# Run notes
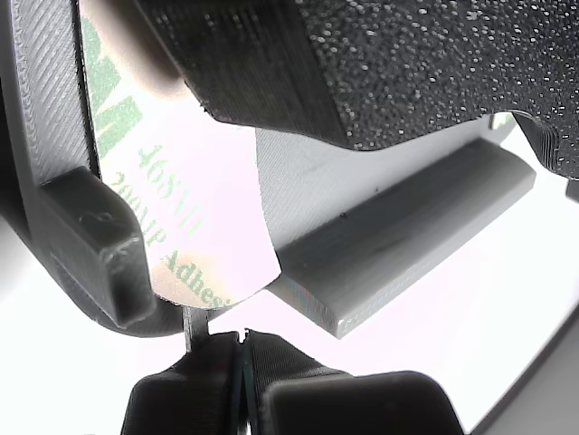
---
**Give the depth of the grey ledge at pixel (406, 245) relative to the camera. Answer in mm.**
Roughly 136 mm.

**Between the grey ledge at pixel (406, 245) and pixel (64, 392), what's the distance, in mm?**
Roughly 111 mm.

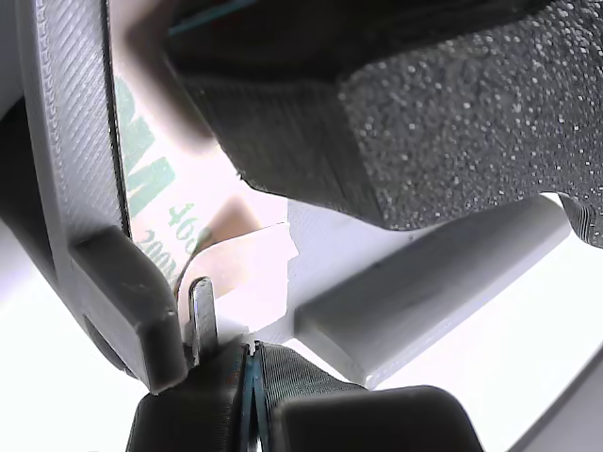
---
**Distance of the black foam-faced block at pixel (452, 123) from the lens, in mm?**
Roughly 66 mm.

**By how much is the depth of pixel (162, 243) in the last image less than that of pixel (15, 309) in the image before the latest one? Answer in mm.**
48 mm.

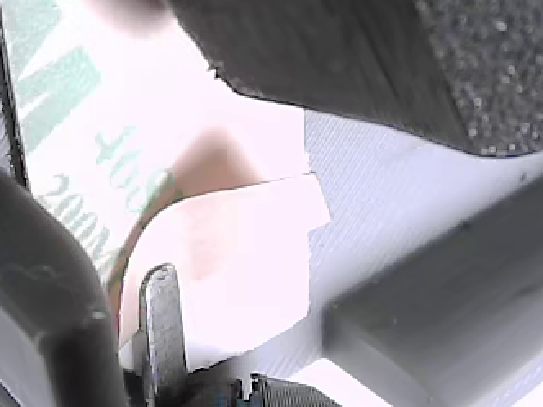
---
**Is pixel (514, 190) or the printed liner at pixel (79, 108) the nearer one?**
The printed liner at pixel (79, 108).

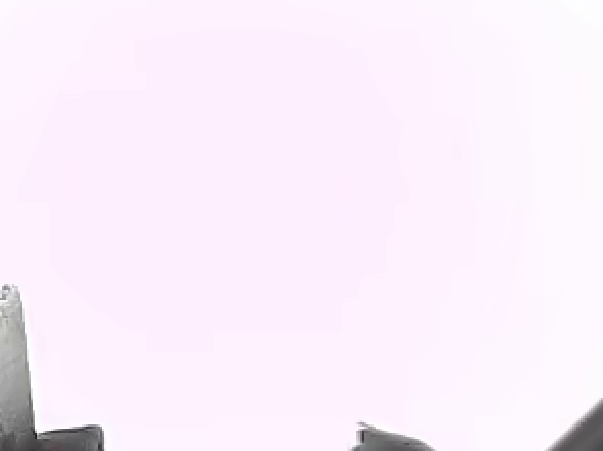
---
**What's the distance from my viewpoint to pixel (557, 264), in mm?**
Roughly 519 mm.

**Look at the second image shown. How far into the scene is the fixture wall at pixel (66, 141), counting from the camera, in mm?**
Roughly 78 mm.

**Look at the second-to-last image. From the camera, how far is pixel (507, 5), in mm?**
Roughly 66 mm.

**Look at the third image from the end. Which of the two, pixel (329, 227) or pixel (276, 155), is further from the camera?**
Pixel (329, 227).

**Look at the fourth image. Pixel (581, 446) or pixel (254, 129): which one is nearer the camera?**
Pixel (254, 129).

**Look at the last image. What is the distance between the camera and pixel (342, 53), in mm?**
Roughly 354 mm.

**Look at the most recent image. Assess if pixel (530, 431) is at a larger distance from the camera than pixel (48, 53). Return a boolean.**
True

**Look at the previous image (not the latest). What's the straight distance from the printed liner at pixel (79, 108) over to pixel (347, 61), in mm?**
Roughly 28 mm.

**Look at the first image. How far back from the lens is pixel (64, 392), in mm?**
Roughly 171 mm.

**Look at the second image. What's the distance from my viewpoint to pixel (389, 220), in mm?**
Roughly 80 mm.

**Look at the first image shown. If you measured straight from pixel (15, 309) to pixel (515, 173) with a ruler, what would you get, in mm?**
Roughly 141 mm.

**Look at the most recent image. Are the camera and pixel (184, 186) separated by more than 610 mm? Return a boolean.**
False

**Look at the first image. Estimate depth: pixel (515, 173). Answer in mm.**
Roughly 166 mm.

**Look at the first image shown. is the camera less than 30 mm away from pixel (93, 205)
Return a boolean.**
False

